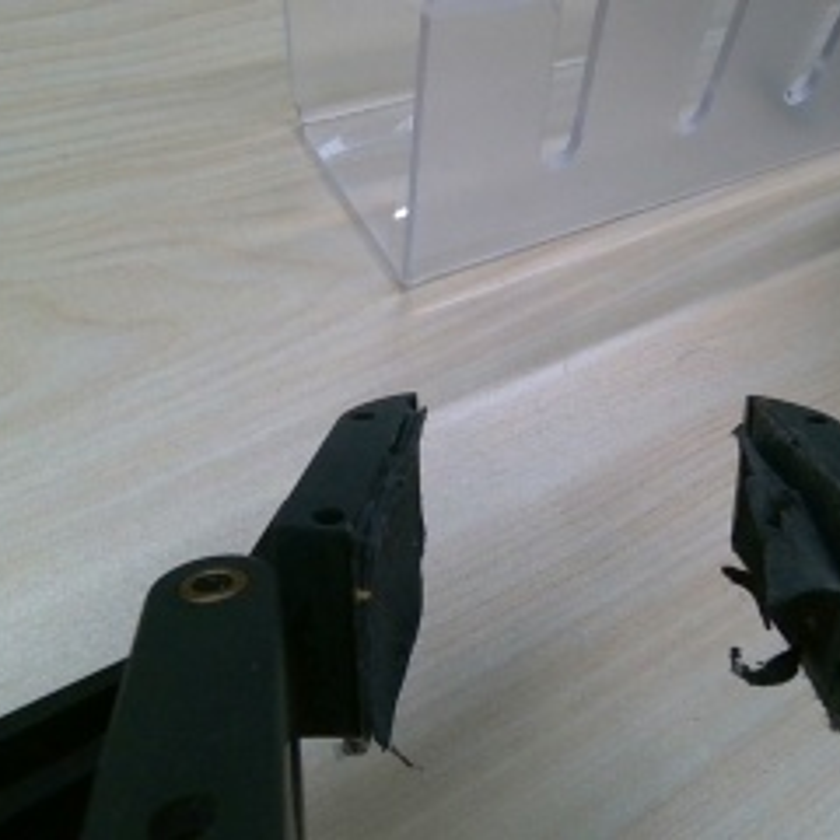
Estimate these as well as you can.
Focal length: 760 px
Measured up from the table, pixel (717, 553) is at 0.0 inches.
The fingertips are 1.7 inches off the table.
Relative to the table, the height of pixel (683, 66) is 1.8 inches.
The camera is 5.5 inches above the table.
